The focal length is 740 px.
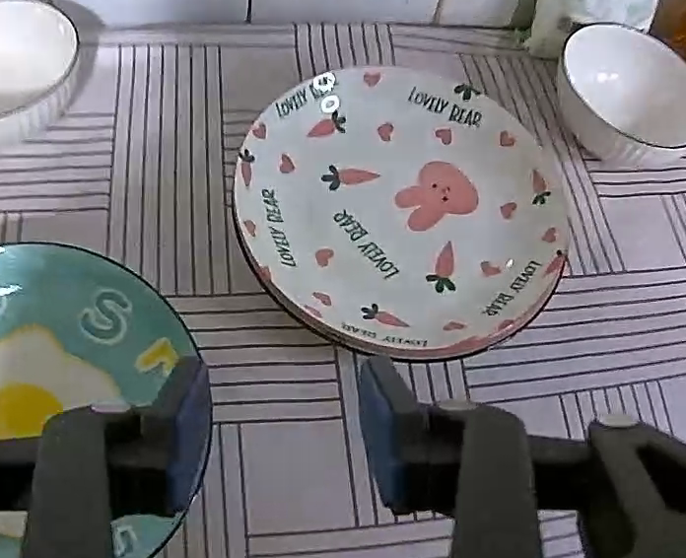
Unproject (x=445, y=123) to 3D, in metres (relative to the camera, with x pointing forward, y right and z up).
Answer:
(0.484, 0.069, 0.102)

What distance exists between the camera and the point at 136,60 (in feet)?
1.657

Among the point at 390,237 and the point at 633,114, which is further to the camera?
the point at 633,114

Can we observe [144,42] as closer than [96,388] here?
No

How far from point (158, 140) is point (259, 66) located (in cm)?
9.9

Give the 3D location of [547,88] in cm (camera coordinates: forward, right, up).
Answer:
(55.6, 16.3, 14.7)

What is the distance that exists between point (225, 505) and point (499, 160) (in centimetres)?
27.3

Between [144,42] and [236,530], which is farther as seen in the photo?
[144,42]

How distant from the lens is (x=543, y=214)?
44.7 centimetres

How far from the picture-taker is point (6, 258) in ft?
1.256

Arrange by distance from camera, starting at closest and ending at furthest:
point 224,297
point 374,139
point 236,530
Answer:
point 236,530, point 224,297, point 374,139

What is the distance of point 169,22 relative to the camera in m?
0.531

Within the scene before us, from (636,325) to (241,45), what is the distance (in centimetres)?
34.1

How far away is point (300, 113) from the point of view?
46.2 cm

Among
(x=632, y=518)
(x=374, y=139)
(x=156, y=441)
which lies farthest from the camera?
(x=374, y=139)

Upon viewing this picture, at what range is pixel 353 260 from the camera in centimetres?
43.2

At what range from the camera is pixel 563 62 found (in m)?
0.480

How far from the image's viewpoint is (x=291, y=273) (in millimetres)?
412

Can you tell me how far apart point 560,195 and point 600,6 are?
0.173 metres

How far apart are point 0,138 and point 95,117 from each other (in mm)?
76

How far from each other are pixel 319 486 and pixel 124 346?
12.8 cm

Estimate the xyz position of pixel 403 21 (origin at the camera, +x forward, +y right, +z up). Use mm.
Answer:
(571, 51, 206)

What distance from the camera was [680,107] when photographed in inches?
19.91
